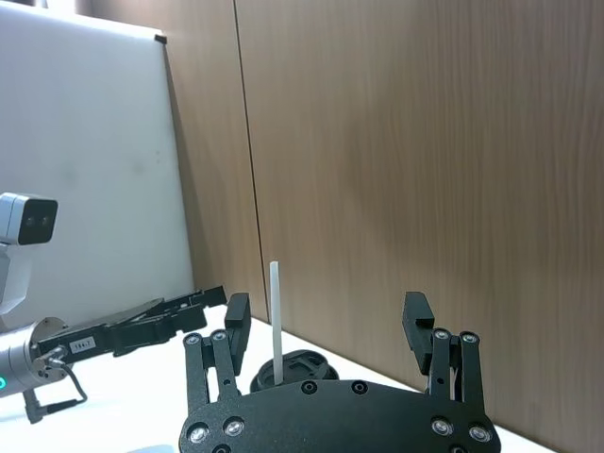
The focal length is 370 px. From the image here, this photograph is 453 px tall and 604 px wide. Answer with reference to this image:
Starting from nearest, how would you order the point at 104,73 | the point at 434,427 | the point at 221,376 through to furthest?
the point at 434,427 → the point at 221,376 → the point at 104,73

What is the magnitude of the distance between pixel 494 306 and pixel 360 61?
1.092ft

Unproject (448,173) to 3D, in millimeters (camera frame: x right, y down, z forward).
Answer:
(159, -59, 407)

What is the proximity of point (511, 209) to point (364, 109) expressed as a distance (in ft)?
0.715

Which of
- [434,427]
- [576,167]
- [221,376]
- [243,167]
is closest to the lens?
[434,427]

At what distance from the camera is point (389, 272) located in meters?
0.497

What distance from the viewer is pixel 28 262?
0.330 meters

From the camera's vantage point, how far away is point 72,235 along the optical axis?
79.9 cm

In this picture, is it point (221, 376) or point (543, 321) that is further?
point (543, 321)

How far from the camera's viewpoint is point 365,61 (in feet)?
1.522

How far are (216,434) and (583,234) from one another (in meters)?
0.350

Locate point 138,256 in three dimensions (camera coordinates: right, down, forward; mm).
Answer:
(-403, 72, 898)

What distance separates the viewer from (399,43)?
1.388 ft

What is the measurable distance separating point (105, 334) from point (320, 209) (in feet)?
1.160

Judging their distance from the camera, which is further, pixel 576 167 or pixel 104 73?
pixel 104 73

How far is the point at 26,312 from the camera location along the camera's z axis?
757 millimetres

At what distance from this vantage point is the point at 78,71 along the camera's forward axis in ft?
2.557

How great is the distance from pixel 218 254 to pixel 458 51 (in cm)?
65.9

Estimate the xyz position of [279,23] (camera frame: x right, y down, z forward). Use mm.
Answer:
(-37, -316, 572)

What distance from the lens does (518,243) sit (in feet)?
1.195

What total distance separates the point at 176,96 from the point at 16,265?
2.222ft

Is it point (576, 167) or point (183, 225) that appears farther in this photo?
point (183, 225)

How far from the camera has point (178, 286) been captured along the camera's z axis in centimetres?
97.5
